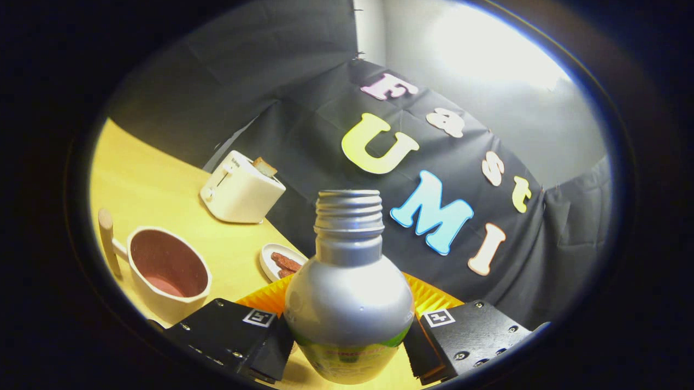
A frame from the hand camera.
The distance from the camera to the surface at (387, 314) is 0.059 m.
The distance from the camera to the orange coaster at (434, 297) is 0.080 m.
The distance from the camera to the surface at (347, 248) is 0.074 m.
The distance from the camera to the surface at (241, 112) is 0.733 m.
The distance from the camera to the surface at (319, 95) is 0.873 m.
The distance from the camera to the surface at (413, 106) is 0.842 m.
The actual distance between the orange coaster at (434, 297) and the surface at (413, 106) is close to 1.050 m.
